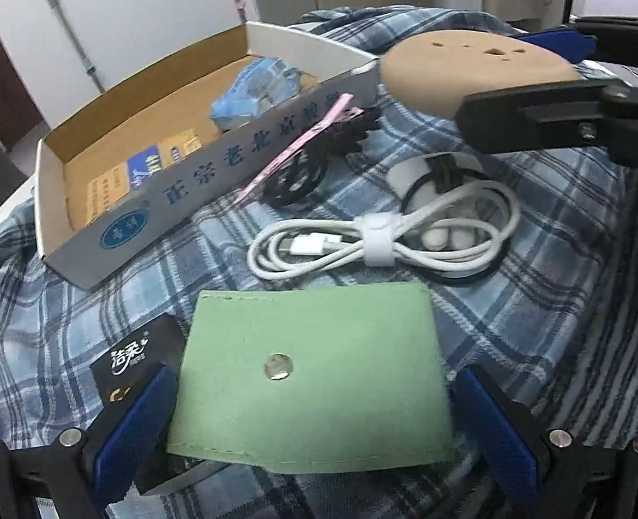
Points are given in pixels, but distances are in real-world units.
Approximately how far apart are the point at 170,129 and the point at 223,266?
0.160m

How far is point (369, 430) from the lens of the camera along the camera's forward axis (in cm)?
9.4

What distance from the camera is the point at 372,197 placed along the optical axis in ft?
0.584

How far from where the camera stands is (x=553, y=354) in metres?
0.110

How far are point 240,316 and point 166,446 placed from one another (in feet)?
0.190

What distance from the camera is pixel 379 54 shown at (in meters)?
0.298

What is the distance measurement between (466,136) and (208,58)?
0.988ft

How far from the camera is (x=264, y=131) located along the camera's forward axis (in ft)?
0.592

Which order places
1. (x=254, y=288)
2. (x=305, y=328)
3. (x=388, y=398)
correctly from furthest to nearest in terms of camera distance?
(x=254, y=288) → (x=305, y=328) → (x=388, y=398)

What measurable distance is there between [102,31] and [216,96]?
1107 mm

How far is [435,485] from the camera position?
8.9cm

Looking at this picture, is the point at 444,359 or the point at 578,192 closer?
the point at 444,359

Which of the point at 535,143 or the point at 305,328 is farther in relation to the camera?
the point at 305,328

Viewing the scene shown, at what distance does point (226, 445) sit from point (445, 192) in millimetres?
136

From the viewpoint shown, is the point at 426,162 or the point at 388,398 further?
the point at 426,162

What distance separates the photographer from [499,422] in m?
0.073

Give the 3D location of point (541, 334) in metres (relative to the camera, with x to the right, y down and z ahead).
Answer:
(0.097, 0.032, 0.120)

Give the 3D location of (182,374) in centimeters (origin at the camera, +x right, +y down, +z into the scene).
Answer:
(-5.1, 4.2, 11.2)

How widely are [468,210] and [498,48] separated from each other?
0.075 metres

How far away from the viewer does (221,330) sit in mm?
123

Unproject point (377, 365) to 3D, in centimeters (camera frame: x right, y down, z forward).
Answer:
(2.0, 3.6, 10.9)

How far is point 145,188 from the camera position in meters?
0.152

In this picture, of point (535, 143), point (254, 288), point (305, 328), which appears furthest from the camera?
point (254, 288)
